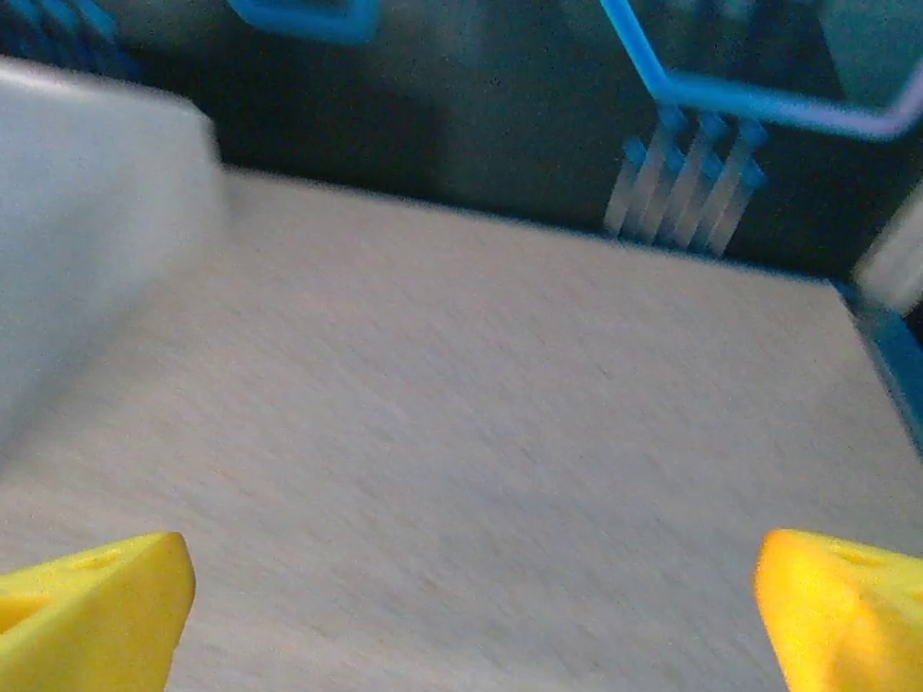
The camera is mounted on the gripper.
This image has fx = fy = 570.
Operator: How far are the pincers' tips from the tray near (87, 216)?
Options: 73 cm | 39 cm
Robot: 39 cm
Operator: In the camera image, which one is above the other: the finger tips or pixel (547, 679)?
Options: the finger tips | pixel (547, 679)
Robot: the finger tips
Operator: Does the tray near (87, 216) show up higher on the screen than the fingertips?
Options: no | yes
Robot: yes
